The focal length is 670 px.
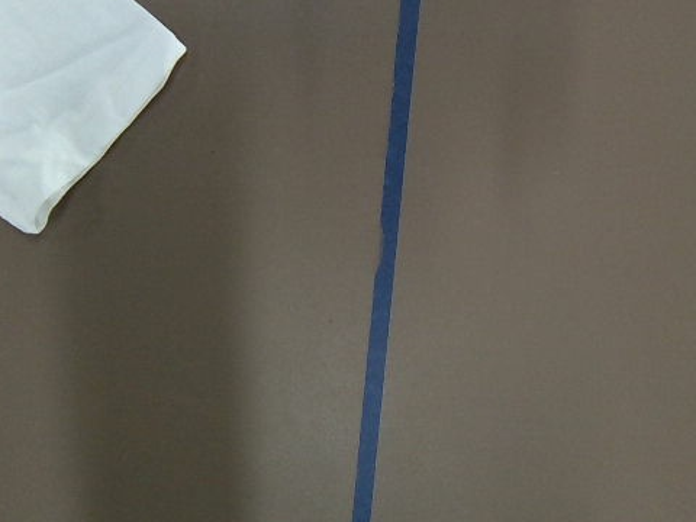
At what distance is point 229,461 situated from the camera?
365mm

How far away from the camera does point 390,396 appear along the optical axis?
14.18 inches

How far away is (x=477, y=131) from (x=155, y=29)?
168 mm

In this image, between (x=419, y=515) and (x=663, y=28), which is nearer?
(x=663, y=28)

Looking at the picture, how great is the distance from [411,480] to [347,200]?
155 millimetres

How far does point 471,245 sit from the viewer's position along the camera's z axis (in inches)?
13.71

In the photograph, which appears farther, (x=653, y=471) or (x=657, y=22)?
(x=653, y=471)

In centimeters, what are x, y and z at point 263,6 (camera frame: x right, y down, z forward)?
(-4.2, -12.6, 33.0)

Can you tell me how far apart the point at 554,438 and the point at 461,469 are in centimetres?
5.3

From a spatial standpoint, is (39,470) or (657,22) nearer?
(657,22)

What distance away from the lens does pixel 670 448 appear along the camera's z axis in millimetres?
364

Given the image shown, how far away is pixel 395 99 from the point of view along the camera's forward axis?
13.27 inches

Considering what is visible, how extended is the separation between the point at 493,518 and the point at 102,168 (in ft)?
0.91

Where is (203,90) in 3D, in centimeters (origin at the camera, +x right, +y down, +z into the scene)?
(-7.2, -8.6, 33.7)

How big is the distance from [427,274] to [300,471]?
0.13m

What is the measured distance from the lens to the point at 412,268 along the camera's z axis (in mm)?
350

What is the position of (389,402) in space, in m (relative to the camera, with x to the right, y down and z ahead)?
(0.022, 0.075, 0.361)

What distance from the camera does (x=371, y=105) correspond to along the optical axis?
33.8 cm

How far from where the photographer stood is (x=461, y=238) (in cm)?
34.8

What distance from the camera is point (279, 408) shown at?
0.36 m

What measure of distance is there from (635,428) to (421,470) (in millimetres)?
119
